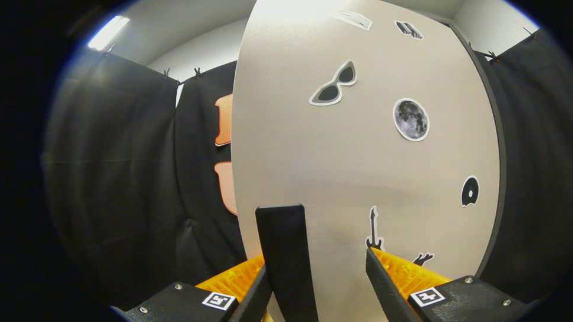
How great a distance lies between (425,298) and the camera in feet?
0.15

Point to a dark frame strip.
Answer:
(502,188)

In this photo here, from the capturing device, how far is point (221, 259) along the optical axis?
97.5 cm

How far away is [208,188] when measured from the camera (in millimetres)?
1013

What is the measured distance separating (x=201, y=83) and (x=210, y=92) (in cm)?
16.2

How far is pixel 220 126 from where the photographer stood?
0.99 m

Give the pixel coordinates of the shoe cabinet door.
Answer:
(352, 176)

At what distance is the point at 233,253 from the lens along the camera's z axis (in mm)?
974

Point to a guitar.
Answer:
[374,228]

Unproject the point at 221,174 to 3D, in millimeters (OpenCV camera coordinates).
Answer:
(-347, 76, 983)

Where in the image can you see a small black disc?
(470, 191)

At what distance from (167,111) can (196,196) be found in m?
0.68

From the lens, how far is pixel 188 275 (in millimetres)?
927

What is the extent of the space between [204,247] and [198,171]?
0.53 m

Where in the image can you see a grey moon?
(411, 119)

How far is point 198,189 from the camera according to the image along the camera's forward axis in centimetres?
103.1

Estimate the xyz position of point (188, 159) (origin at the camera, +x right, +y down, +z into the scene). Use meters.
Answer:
(-0.593, -0.021, 1.057)

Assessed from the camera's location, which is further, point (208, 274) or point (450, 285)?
point (208, 274)

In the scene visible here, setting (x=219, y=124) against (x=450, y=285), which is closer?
(x=450, y=285)

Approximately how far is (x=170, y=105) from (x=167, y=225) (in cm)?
87.9

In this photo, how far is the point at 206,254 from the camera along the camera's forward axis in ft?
3.24
